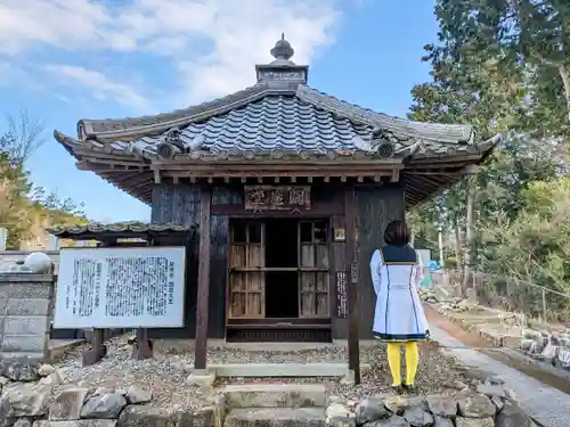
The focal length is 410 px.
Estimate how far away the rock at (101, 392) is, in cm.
457.0
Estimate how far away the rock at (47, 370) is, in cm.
512.5
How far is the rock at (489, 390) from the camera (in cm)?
471.5
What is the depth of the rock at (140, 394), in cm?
452.0
